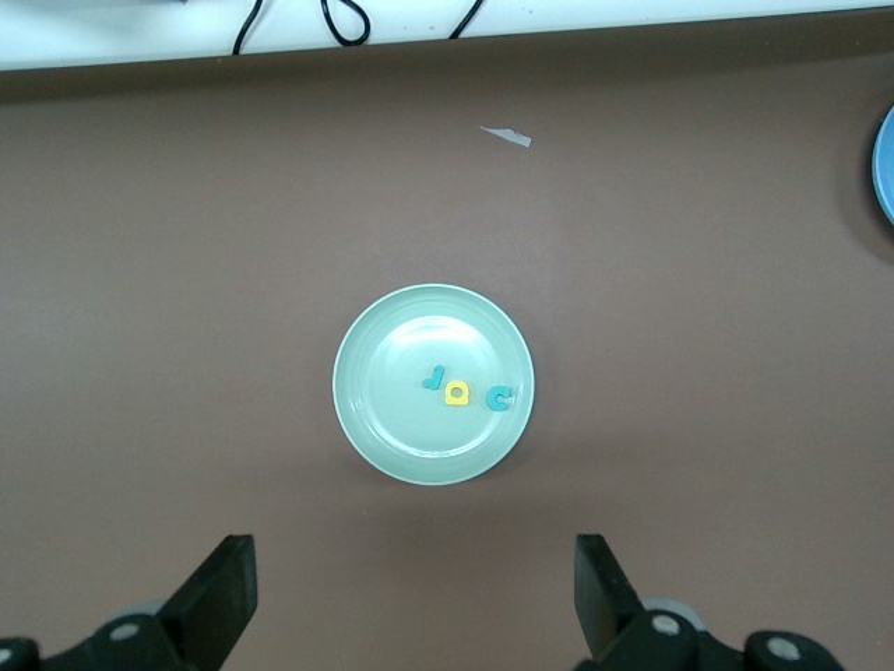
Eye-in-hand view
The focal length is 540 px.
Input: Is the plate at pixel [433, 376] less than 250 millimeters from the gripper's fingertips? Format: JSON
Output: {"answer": false}
